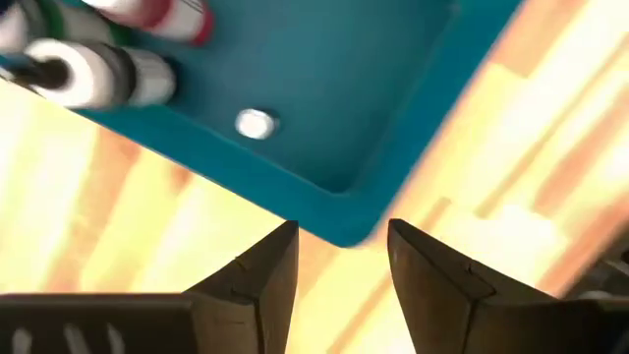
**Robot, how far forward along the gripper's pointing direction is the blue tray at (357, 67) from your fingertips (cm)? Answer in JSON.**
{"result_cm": 15}

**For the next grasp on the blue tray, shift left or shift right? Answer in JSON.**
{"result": "right"}

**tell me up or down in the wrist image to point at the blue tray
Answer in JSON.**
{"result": "up"}

